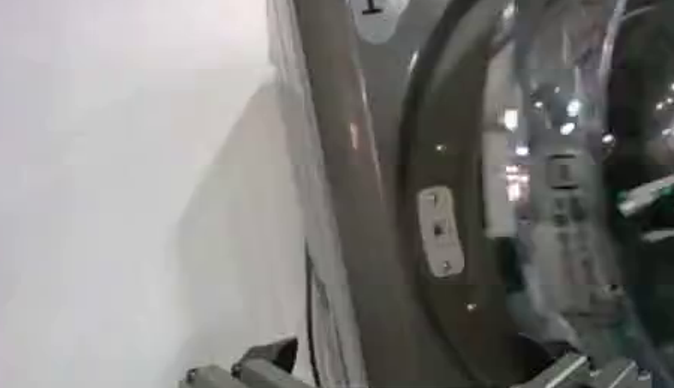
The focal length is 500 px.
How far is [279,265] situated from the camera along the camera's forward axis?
121.6cm

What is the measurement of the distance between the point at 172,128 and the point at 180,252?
0.291 metres

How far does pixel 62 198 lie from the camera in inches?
46.17

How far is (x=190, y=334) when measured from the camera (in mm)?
1179

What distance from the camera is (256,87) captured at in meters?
1.249

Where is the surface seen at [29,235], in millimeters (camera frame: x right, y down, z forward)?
(-676, 96, 1158)

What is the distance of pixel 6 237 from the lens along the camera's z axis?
115.2 centimetres

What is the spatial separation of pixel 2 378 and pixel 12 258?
261 mm

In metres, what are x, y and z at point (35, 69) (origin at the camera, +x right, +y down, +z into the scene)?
(-0.666, -0.273, 1.193)

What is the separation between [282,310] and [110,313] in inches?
15.18

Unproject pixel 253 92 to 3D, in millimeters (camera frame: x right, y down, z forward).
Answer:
(-197, -244, 1248)

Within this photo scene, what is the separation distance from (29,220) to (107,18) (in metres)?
0.491

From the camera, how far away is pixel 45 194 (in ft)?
3.837

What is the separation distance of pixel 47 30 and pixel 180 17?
11.28 inches

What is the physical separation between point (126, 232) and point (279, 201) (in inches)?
13.87

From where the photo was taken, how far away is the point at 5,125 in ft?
3.850

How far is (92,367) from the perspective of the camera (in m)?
1.148

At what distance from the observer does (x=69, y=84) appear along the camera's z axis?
3.930 ft
